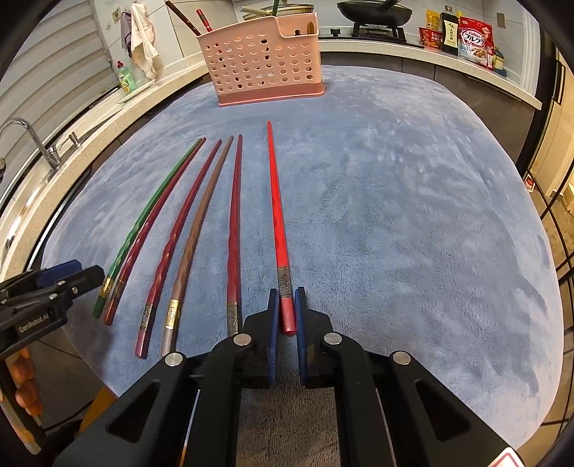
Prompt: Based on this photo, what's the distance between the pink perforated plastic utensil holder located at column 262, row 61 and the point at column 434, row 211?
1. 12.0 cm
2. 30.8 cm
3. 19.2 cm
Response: 2

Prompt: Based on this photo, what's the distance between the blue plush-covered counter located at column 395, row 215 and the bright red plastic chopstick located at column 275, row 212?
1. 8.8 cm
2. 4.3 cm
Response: 1

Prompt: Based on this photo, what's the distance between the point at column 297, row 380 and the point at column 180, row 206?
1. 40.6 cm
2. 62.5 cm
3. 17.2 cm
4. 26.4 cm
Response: 3

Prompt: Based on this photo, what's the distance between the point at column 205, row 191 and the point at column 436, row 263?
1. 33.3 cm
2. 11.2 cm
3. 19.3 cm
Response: 3

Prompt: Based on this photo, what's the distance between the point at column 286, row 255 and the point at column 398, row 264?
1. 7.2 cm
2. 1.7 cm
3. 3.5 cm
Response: 1

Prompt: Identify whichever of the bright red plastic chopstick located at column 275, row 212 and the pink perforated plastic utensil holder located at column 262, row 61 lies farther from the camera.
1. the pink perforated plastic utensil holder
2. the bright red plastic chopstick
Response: 1

